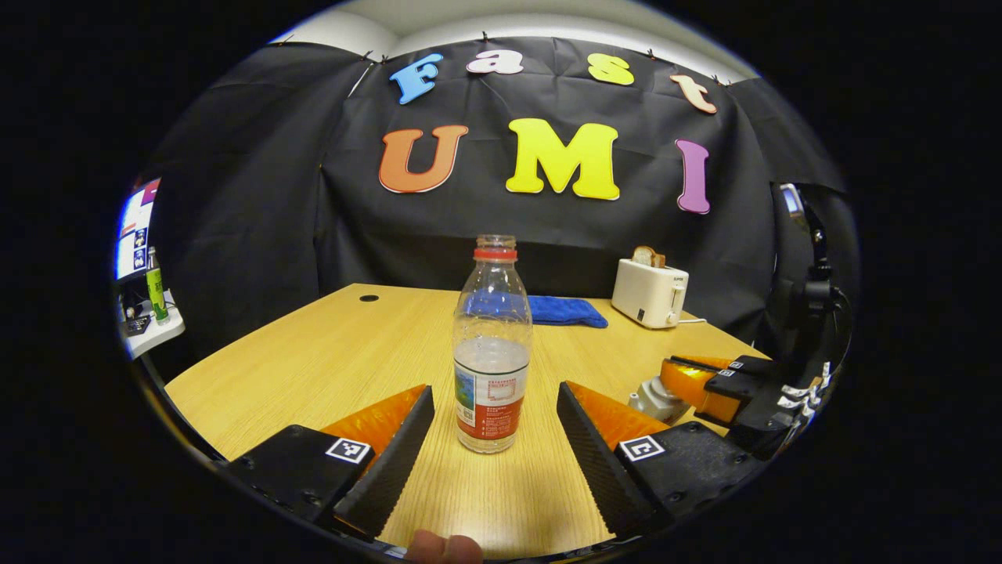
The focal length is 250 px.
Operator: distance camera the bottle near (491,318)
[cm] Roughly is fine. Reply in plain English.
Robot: The distance between the lens and the bottle near (491,318) is 15 centimetres.
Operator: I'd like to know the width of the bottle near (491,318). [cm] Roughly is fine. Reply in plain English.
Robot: The bottle near (491,318) is roughly 5 centimetres across.
